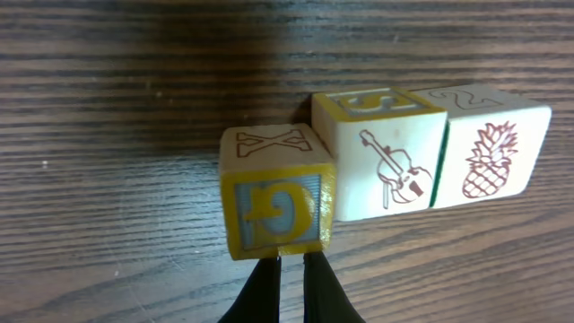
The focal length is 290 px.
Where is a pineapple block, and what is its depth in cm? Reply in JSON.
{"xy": [489, 147], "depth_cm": 8.0}
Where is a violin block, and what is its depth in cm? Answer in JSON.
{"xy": [386, 157], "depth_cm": 7.7}
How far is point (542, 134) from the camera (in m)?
0.081
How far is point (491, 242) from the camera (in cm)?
14.6
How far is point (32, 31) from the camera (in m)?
0.076
